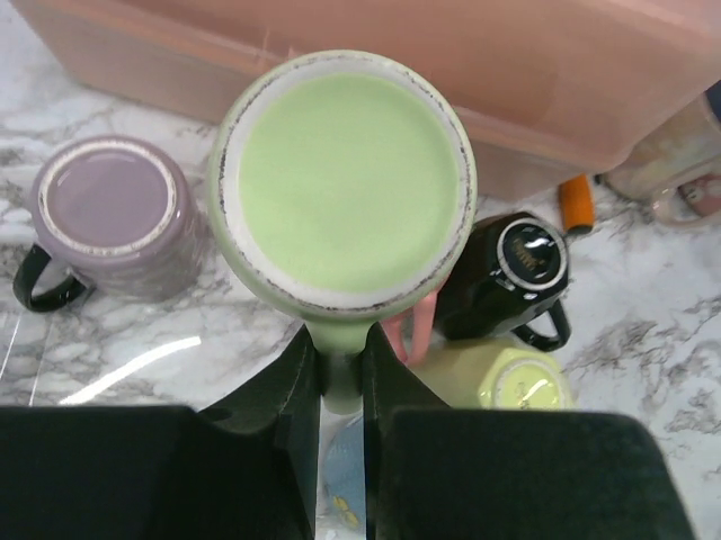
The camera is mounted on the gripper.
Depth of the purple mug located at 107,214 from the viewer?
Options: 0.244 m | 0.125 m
0.244 m
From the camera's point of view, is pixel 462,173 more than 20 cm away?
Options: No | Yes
No
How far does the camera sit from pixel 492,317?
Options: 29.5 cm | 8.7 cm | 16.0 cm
29.5 cm
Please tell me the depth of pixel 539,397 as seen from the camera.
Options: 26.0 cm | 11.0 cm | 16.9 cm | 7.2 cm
26.0 cm
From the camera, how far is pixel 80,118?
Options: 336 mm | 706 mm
336 mm
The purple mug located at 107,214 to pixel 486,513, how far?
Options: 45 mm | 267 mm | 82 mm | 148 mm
267 mm
